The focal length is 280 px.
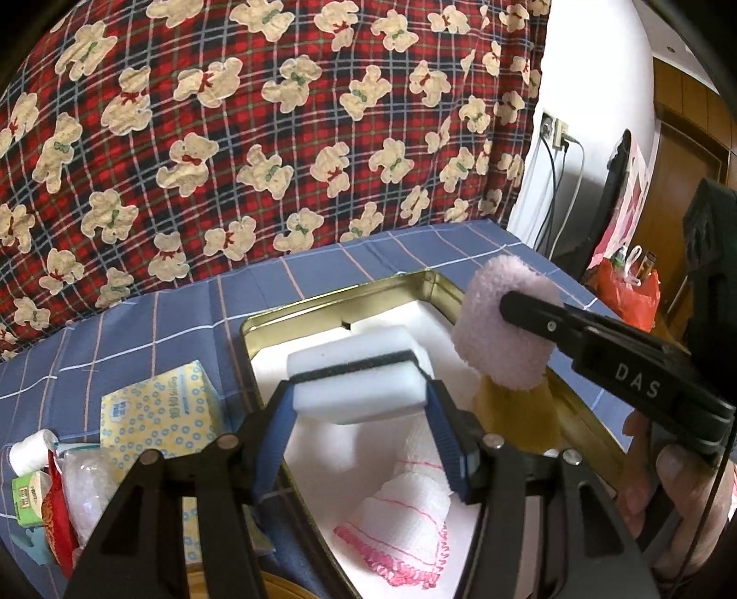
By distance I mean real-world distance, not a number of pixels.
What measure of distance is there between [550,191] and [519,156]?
0.296 meters

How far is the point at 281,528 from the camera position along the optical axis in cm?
13.8

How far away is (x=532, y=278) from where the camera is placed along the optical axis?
0.143 m

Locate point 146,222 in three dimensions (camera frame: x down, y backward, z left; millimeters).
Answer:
(-107, -243, 247)

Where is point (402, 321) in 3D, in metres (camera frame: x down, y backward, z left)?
(0.007, -0.281, -0.042)

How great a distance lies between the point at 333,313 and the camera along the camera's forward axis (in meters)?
0.258

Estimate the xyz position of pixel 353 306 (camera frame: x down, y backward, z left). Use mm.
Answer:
(-8, -265, 7)

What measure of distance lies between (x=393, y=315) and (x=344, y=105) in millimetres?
275

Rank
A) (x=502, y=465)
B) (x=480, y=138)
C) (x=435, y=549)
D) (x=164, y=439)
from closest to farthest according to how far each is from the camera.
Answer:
(x=502, y=465) < (x=435, y=549) < (x=164, y=439) < (x=480, y=138)

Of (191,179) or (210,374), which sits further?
(191,179)

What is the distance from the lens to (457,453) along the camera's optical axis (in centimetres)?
7.4

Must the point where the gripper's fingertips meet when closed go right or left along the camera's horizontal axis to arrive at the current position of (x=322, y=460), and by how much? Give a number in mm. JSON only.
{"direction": "left", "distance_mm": 26}

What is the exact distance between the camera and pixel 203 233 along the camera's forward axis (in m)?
0.303

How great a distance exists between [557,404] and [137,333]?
16.59 inches

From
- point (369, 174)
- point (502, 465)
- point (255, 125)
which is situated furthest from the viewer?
point (369, 174)

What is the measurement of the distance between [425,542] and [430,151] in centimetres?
47.1

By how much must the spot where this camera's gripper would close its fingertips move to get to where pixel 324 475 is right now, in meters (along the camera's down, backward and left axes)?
(0.072, -0.034, 0.024)

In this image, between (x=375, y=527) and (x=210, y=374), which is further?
(x=210, y=374)

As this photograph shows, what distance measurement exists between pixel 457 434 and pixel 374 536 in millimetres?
73

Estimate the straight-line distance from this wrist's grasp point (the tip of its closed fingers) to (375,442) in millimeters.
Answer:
80

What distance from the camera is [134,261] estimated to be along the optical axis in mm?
261

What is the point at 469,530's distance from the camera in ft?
0.444

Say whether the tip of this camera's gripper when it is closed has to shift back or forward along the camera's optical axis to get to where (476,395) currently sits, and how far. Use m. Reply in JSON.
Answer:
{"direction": "forward", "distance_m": 0.059}

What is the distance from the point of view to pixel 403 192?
420 millimetres

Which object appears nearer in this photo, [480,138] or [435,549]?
[435,549]

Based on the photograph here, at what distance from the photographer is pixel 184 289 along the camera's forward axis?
12.31 inches

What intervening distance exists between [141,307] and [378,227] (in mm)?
376
